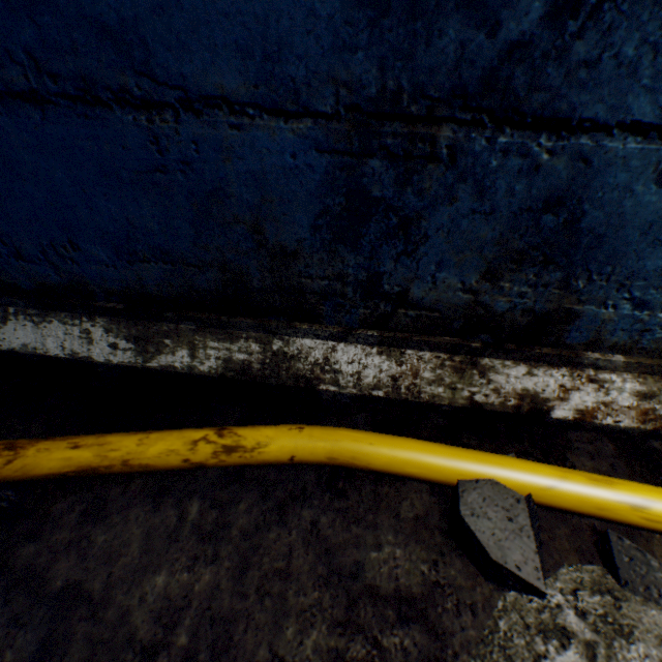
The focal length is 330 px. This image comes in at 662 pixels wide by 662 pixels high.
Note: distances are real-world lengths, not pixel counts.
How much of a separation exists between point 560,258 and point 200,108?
2.44ft

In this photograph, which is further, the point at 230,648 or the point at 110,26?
the point at 110,26

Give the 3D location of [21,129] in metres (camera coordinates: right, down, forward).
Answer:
(-0.62, -0.40, 0.66)

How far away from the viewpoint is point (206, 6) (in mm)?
514

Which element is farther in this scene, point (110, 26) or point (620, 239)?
point (620, 239)

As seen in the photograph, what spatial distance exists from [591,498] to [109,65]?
46.1 inches

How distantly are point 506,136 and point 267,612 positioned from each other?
34.1 inches

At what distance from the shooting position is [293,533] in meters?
0.61

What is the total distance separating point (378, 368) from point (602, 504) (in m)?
0.50

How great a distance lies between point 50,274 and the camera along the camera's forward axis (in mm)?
875

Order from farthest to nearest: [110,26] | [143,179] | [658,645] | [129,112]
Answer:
[143,179] > [129,112] > [110,26] > [658,645]

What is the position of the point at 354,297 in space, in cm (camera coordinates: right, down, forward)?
(6, -8, 78)

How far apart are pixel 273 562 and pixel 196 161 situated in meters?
0.76

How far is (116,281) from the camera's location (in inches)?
33.8

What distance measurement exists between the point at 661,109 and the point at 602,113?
8 cm

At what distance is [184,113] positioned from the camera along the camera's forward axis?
0.60 metres

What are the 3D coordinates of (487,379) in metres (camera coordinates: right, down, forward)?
(0.38, 0.12, 0.81)

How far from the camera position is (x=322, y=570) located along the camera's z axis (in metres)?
0.57

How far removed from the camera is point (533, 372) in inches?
31.5

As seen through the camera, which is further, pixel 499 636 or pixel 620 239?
pixel 620 239

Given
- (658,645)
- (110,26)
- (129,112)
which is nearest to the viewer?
(658,645)

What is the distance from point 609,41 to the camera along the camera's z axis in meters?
0.47

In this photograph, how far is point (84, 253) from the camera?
0.82 m
